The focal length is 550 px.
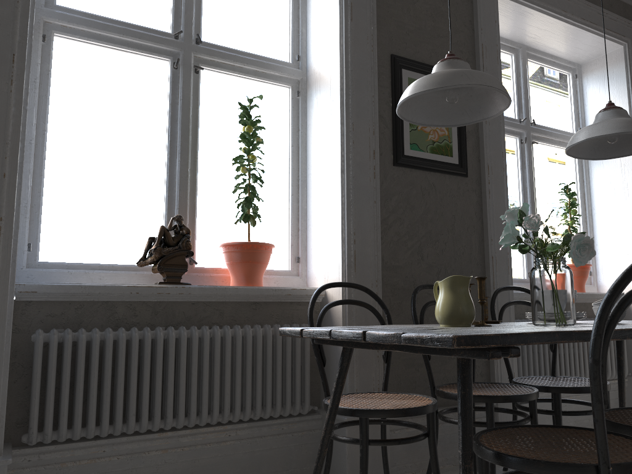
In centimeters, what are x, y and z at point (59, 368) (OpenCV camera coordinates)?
(-110, 52, 216)

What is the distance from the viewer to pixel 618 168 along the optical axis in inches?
162

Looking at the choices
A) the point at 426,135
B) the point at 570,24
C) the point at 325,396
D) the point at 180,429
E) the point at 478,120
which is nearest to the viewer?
the point at 478,120

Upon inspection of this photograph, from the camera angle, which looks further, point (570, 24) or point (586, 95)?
point (586, 95)

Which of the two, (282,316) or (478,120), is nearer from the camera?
(478,120)

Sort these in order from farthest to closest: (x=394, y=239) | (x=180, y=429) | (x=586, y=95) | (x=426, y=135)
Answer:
(x=586, y=95) → (x=426, y=135) → (x=394, y=239) → (x=180, y=429)

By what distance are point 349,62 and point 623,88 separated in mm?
2497

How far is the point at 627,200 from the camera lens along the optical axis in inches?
159

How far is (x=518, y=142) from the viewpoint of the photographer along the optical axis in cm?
400

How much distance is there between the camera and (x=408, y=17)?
3.05 metres

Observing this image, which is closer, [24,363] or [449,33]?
[24,363]

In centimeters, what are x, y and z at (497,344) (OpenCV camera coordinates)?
(36, 25, 125)

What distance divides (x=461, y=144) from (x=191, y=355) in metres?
1.85

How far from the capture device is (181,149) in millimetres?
2672

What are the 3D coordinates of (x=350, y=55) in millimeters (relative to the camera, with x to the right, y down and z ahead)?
(54, -923, 2776)

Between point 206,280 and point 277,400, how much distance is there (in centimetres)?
66

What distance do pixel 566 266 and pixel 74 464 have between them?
195 centimetres

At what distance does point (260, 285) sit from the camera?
261 centimetres

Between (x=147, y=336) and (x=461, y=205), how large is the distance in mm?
1795

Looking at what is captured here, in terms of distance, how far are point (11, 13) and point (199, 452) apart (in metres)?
1.89

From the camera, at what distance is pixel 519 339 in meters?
1.29

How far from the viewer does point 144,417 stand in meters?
2.19

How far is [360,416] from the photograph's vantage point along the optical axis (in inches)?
74.6
